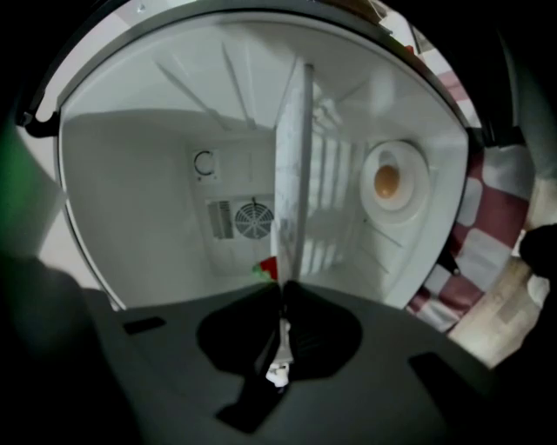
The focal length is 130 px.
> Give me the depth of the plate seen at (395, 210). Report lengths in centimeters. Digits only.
18.3
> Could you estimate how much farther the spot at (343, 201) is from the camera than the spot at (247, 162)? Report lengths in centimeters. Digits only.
5.3
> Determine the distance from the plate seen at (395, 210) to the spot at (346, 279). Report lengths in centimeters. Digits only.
22.7
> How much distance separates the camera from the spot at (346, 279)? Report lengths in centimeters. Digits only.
32.0
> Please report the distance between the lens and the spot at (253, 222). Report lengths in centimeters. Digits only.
26.5
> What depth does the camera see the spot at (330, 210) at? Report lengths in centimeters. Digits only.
29.1
